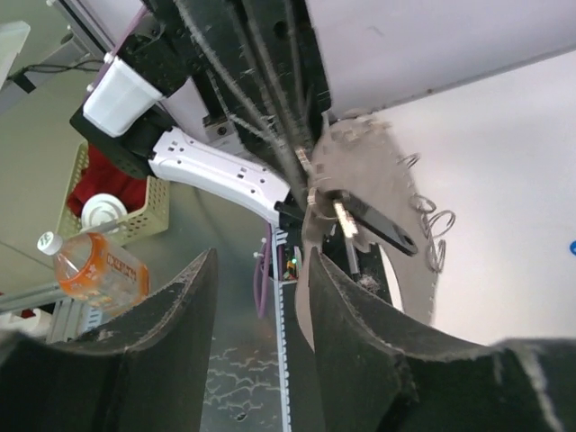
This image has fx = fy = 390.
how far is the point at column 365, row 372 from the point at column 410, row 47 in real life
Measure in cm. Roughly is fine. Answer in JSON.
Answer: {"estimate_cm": 72}
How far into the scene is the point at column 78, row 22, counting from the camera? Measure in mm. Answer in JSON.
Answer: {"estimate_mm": 560}
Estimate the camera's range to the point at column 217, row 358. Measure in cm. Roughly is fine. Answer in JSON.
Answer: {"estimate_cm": 56}
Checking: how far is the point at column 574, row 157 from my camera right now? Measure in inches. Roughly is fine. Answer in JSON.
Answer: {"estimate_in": 22}
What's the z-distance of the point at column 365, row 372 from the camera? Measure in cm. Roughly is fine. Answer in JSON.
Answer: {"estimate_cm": 7}
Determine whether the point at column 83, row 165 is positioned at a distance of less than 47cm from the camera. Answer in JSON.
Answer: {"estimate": false}
